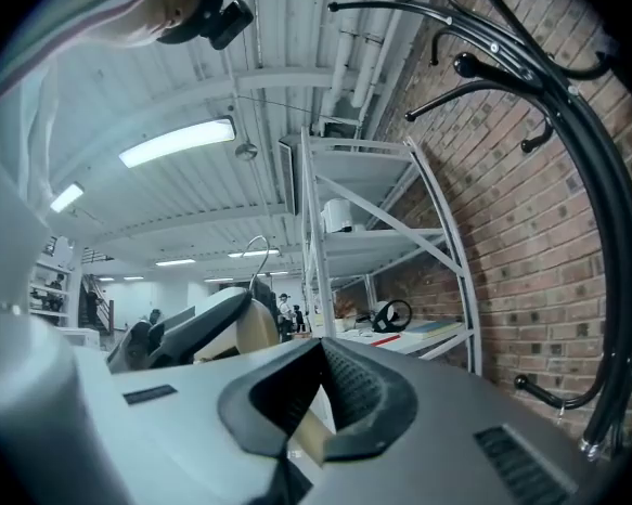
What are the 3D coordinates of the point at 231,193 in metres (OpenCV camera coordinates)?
(-1.334, -0.939, 2.362)

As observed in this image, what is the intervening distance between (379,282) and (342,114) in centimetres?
155.0

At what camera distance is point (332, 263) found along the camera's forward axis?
95.0 centimetres

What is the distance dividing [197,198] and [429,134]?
9.932 feet

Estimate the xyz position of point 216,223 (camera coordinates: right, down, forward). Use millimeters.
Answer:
(-1987, -584, 2973)

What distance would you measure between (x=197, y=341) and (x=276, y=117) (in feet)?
6.353

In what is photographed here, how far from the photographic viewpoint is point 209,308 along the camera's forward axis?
12.0cm

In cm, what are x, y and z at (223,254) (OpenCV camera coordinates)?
(-240.3, 2.9, 396.0)

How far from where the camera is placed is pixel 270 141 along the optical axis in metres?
1.641

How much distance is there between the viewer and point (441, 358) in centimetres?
69.7

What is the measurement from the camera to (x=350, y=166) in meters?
0.813

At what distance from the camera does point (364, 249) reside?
746 mm

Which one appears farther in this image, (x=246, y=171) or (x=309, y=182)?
(x=246, y=171)

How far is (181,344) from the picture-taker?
9.9cm

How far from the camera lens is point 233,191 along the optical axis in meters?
2.331

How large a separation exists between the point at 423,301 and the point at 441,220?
21.55 inches

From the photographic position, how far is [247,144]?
1242mm

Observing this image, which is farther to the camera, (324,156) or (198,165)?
(198,165)

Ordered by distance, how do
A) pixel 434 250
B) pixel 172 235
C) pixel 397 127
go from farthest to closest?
1. pixel 172 235
2. pixel 397 127
3. pixel 434 250

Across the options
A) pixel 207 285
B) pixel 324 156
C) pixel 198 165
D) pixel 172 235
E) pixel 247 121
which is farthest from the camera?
pixel 207 285

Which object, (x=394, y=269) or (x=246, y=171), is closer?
(x=394, y=269)

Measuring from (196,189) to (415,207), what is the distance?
277.5cm

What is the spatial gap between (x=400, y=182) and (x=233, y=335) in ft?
3.715
